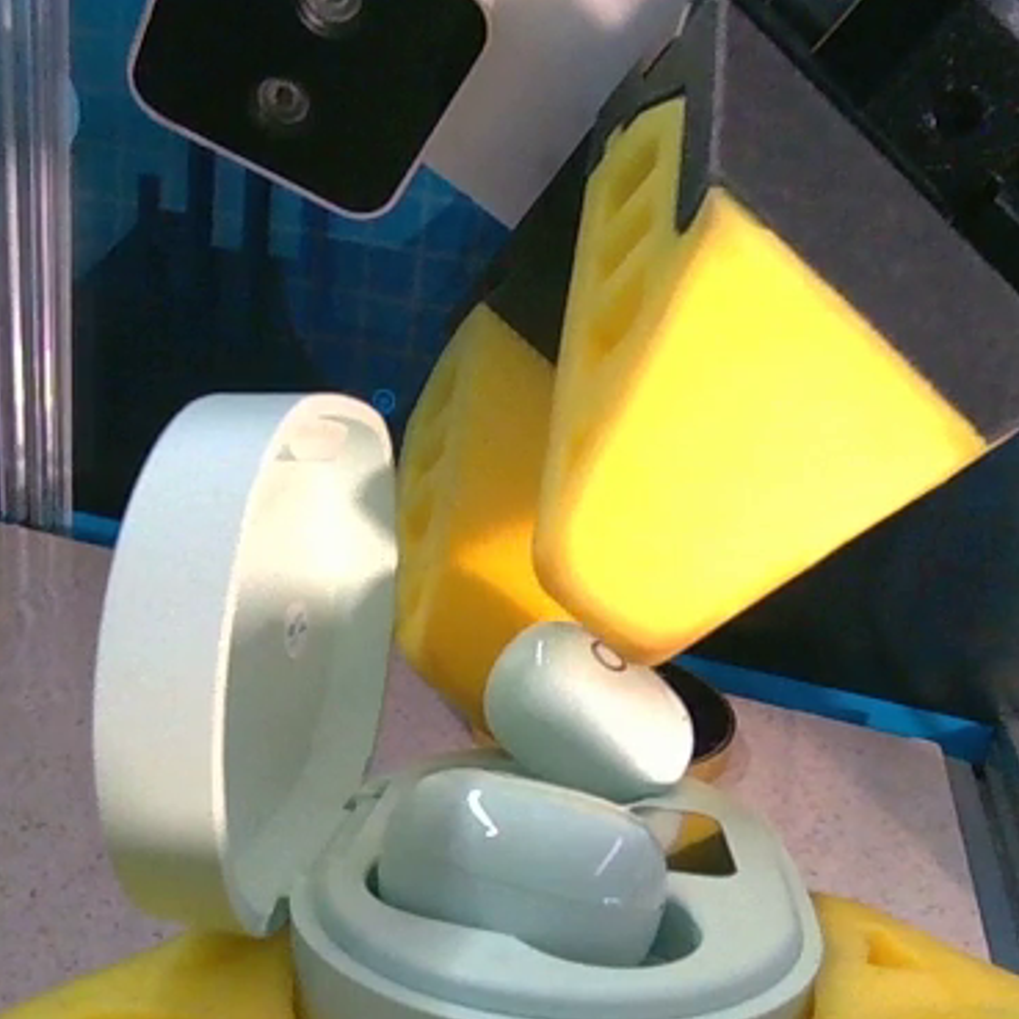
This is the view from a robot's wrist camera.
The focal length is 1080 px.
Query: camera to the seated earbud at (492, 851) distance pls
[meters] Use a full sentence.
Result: The distance between the lens and the seated earbud at (492, 851) is 0.072 m.
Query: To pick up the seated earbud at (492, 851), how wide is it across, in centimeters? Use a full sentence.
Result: The real width of the seated earbud at (492, 851) is roughly 1.1 cm.
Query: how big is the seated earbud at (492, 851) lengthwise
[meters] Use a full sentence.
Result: The length of the seated earbud at (492, 851) is about 0.020 m.
